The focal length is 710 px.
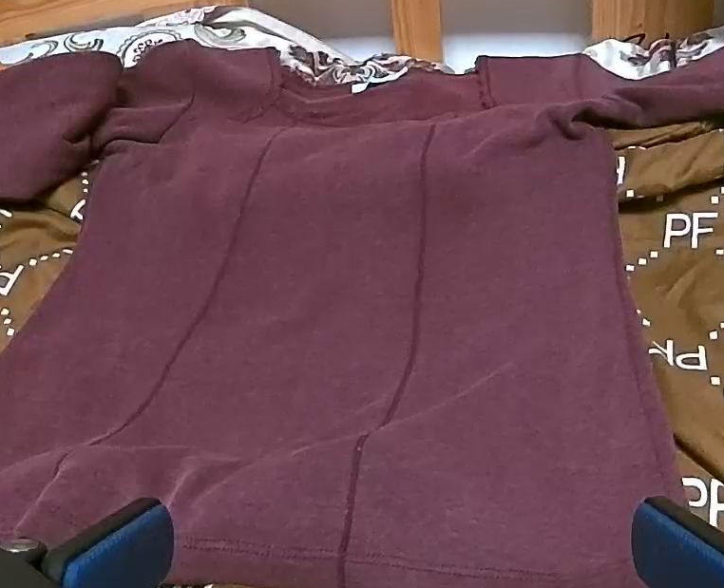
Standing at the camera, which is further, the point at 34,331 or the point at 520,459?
the point at 34,331

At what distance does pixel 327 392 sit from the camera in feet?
1.168

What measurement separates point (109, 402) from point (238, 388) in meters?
0.072

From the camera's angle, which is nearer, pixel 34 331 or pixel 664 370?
pixel 664 370

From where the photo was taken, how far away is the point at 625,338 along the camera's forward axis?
325 millimetres

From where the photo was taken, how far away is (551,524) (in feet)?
0.842

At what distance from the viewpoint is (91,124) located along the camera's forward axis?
1.644 feet

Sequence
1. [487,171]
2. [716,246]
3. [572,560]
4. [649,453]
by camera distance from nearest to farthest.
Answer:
[572,560]
[649,453]
[716,246]
[487,171]

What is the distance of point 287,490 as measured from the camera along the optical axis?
27.7cm

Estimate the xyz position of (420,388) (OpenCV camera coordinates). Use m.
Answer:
(0.029, 0.047, 0.346)

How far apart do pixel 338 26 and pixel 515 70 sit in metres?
0.203

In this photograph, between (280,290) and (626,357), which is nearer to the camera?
(626,357)

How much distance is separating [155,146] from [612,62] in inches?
15.50

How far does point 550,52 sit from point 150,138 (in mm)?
402

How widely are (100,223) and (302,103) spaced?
216 millimetres

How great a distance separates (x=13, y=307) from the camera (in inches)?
17.11

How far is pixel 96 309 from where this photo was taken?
1.368ft

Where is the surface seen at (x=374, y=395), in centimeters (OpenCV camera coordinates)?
(0.6, 5.1, 35.0)

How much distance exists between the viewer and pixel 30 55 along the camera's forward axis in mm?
591

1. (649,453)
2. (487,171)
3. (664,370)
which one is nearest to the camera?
(649,453)

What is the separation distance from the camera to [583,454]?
28.4 centimetres

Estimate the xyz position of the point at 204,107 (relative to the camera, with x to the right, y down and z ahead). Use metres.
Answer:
(-0.135, -0.160, 0.580)

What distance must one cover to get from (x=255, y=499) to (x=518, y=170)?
0.838ft
